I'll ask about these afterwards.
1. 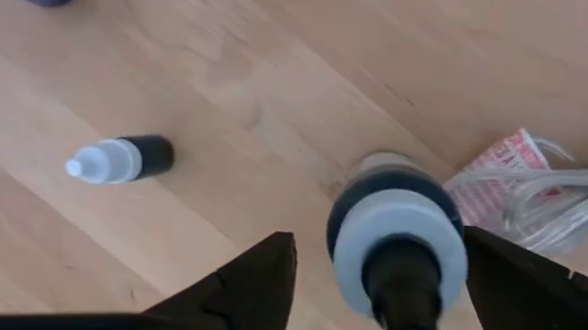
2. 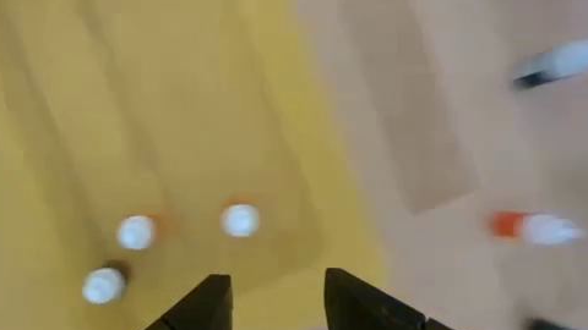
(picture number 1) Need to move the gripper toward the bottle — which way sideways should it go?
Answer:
left
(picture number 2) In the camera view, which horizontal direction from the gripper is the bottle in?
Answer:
right
